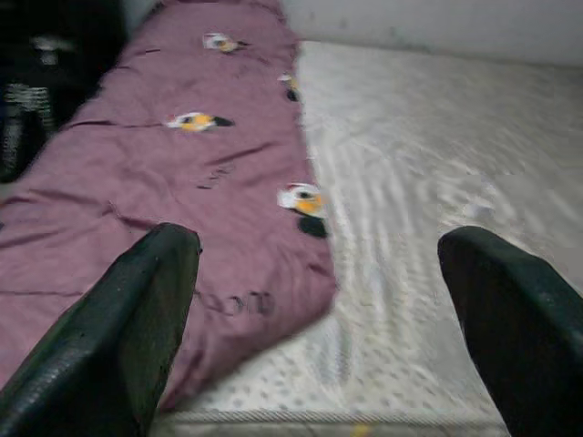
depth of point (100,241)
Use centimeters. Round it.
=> 51 centimeters
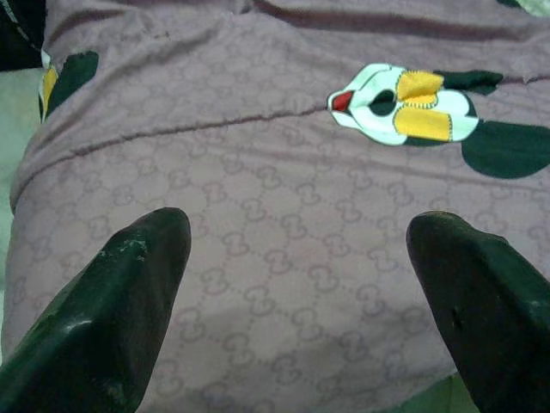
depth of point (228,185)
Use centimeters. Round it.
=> 21 centimeters
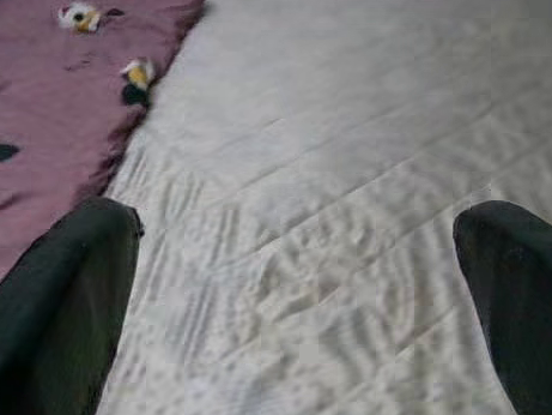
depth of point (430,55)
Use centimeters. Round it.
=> 91 centimeters
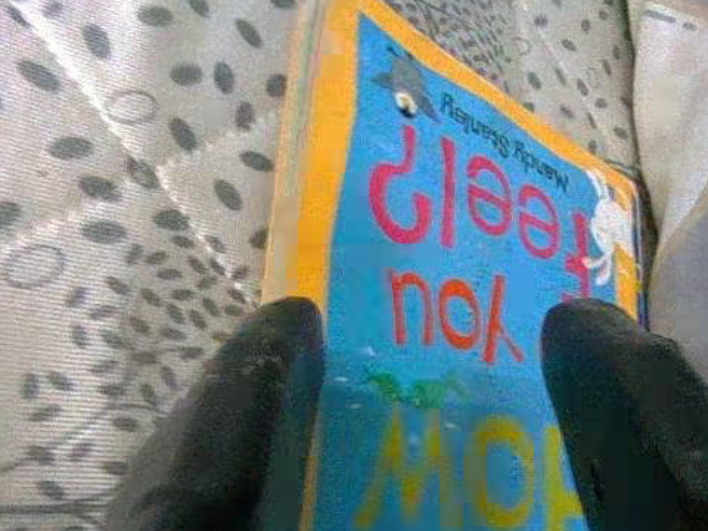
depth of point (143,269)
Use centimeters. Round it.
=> 12 centimeters
